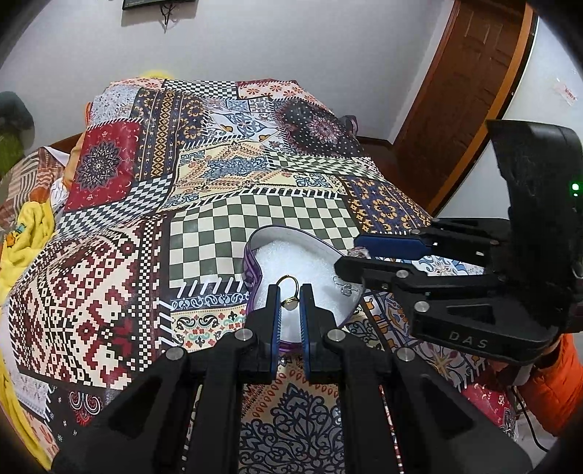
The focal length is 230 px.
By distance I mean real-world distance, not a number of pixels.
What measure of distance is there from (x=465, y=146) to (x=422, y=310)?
6.145 ft

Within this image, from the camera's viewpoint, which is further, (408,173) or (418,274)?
(408,173)

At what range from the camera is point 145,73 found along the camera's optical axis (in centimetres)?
78.4

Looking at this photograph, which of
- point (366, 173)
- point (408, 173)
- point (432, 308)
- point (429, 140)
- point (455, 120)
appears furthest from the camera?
point (408, 173)

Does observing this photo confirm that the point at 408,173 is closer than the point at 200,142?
No

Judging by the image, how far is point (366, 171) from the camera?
1.284 feet

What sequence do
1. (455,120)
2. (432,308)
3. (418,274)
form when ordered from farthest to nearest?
1. (455,120)
2. (418,274)
3. (432,308)

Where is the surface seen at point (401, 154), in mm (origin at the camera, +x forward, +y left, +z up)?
(1865, -1049, 784)

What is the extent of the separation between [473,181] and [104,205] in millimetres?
1429

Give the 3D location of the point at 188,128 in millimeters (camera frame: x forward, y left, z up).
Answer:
(402, 220, 231)

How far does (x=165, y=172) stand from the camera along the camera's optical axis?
0.359 metres

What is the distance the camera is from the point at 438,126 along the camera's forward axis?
142.4cm

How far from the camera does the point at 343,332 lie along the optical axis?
79 millimetres

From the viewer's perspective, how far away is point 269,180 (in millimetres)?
267

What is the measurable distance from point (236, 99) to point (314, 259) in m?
0.609

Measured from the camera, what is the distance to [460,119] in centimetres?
121.3

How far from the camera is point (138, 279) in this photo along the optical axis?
0.156 metres

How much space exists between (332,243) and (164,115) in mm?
464

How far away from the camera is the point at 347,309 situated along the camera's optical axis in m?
0.153

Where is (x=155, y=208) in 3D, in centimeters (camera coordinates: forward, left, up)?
(25.0, 17.5, 3.7)

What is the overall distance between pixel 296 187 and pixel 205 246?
0.450 ft

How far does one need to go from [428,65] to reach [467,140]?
787 millimetres

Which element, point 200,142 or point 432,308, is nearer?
point 432,308
